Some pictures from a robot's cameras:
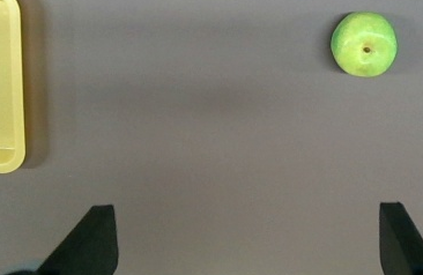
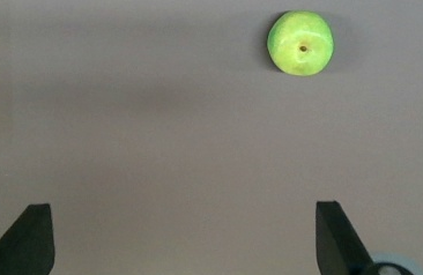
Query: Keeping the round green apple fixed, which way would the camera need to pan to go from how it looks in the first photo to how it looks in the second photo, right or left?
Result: right
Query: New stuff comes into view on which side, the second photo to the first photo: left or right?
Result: left
